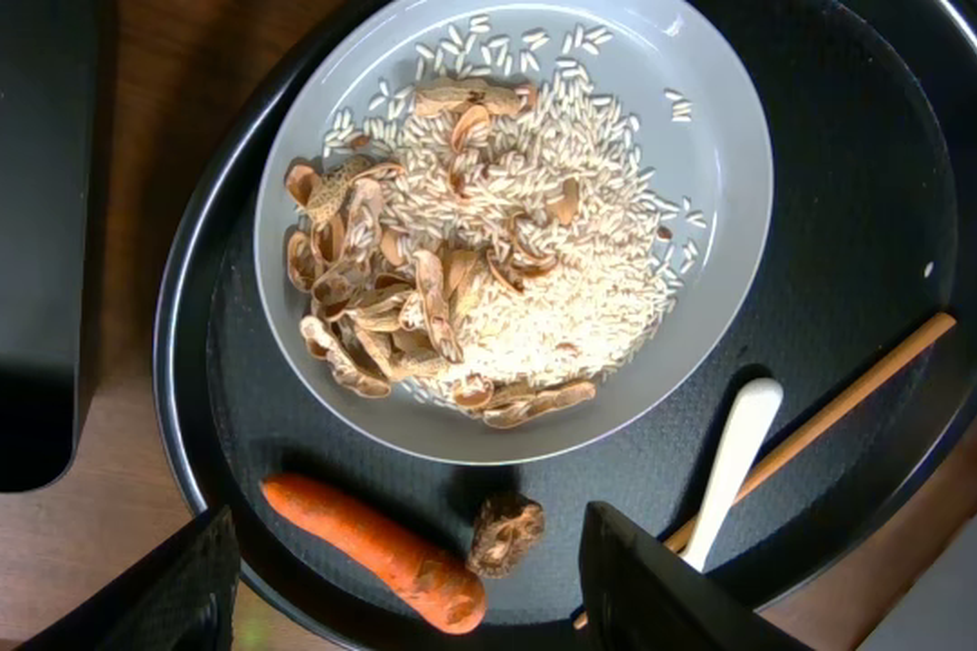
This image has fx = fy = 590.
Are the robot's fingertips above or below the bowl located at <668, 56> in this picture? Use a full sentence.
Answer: The robot's fingertips appear below the bowl located at <668, 56> in the picture.
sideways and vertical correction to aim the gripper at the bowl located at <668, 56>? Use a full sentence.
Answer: You point straight at the bowl located at <668, 56> after moving 3.4 in to the right and 2.7 in up.
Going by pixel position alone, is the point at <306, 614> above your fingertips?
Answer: No.
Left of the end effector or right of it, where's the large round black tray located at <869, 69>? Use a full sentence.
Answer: Compared with the jaws, the large round black tray located at <869, 69> is off to the right.
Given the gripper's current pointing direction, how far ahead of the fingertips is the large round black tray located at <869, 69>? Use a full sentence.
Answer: The remaining forward travel before the fingers are even with the large round black tray located at <869, 69> is 6.4 in.
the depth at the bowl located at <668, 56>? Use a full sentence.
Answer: The range from the camera to the bowl located at <668, 56> is 7.7 in.
